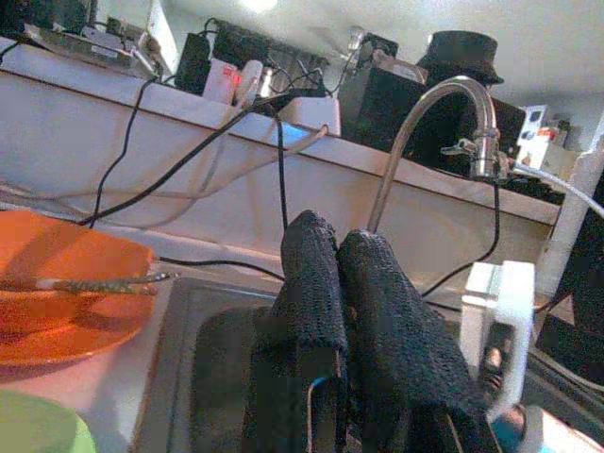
Does the camera see the spot at column 136, row 306 from a shorter distance than the spot at column 254, row 396? Return a boolean.
False
Which one is closer to the lens, the spot at column 180, row 344 or the spot at column 58, row 409, in this image?
Going with the spot at column 58, row 409.
Tell me how far into the scene the spot at column 467, row 235 sits, measured from the camera.
It's 26.0 inches away.
Estimate how far from the lens the spot at column 377, row 52 is.
The camera is 28.4 inches from the spot at column 377, row 52.
Depth of the spot at column 430, row 285 from the viewer?
I'd say 26.2 inches.
